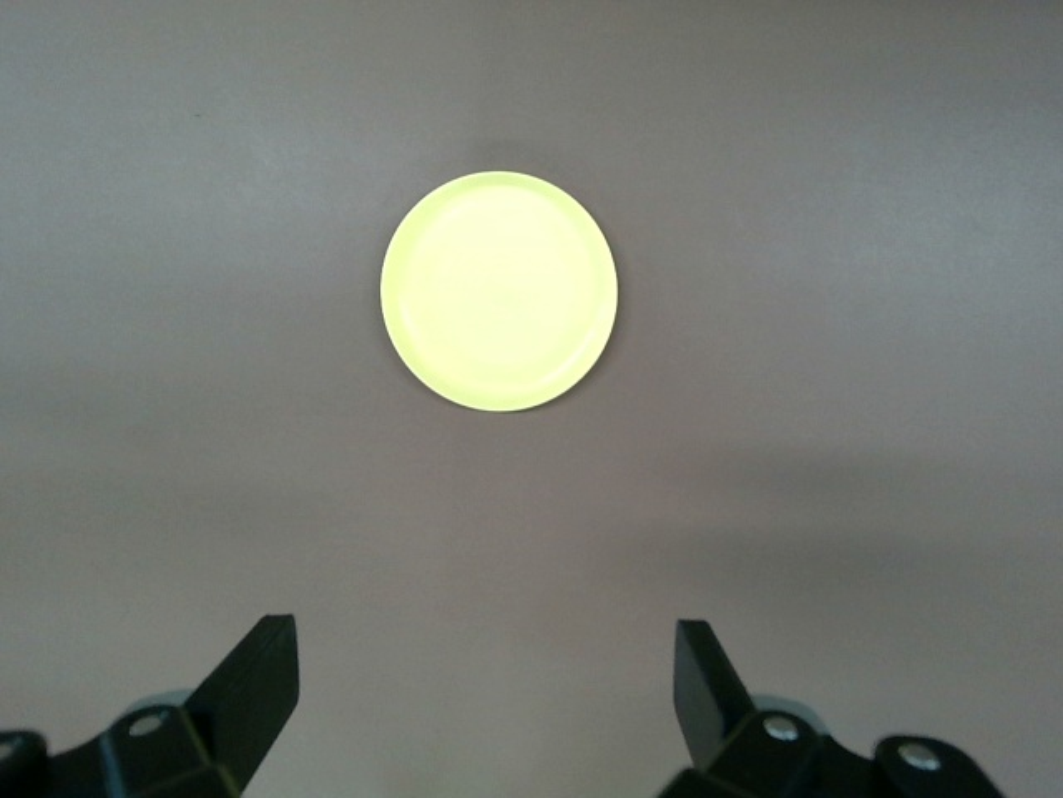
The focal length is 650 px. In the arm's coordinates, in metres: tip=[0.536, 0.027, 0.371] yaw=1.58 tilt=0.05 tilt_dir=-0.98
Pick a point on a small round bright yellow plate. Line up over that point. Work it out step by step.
Small round bright yellow plate: at (500, 273)
Where the gripper would land: (536, 409)
Offset right in the image ≈ -0.028 m
Offset up in the image ≈ 0.111 m
Image right, in the arm's axes = (cos(yaw), sin(yaw)) = (cos(1.58), sin(1.58)) = (-0.009, 1.000)
Image up, in the arm's axes = (-sin(yaw), cos(yaw)) = (-1.000, -0.009)
Move = offset right × image right + offset up × image up = -0.028 × (-0.009, 1.000) + 0.111 × (-1.000, -0.009) = (-0.111, -0.029) m
Target = tip + move = (0.536, 0.027) + (-0.111, -0.029) = (0.425, -0.002) m
Distance to move = √((-0.111)² + (-0.029)²) = 0.115 m
Lined up to begin with (within 0.02 m)? 0.115 ≥ 0.02, so no
